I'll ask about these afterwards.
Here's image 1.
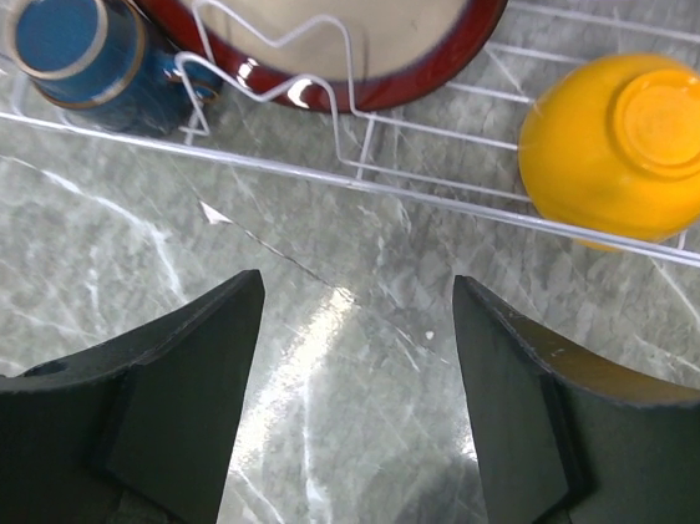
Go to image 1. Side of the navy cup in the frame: left.
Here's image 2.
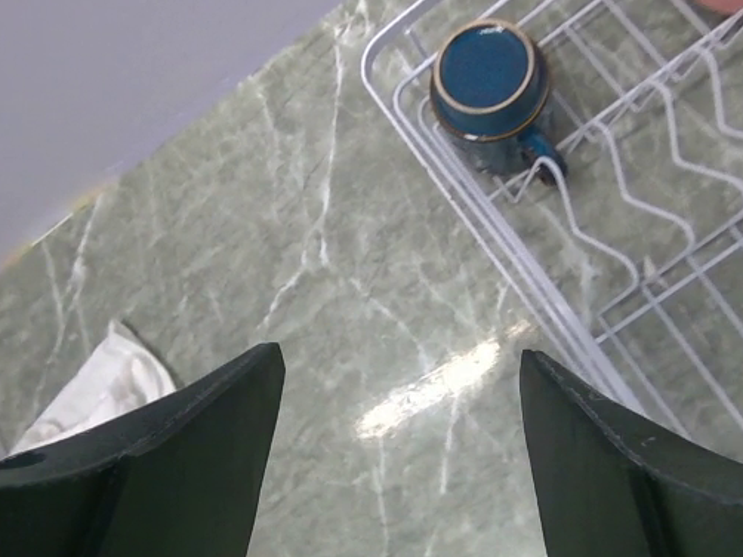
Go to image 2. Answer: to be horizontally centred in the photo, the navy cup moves left.
